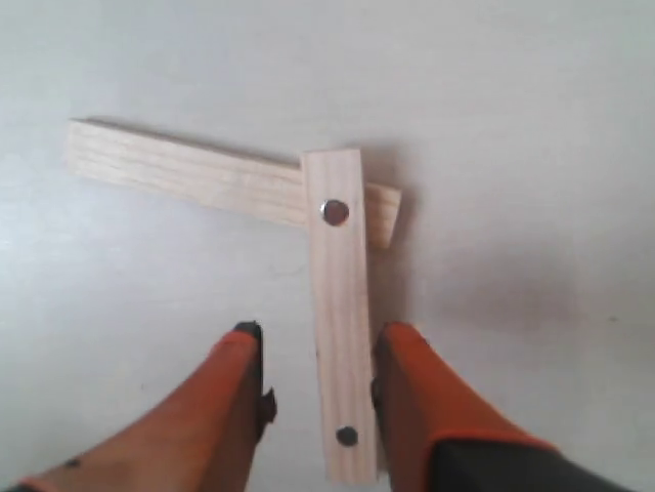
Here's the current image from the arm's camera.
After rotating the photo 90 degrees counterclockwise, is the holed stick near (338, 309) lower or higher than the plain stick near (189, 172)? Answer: higher
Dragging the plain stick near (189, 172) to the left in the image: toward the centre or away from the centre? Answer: away from the centre
